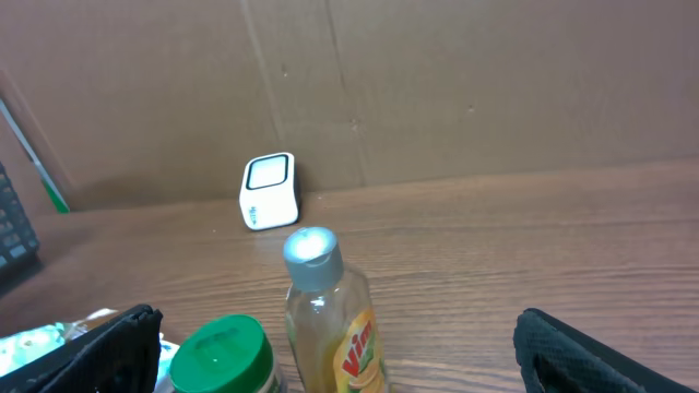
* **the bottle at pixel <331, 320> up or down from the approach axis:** down
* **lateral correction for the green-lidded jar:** left
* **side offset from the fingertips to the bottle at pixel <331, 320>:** left: 0.3 inches
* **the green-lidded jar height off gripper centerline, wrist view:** down: 5.0 inches
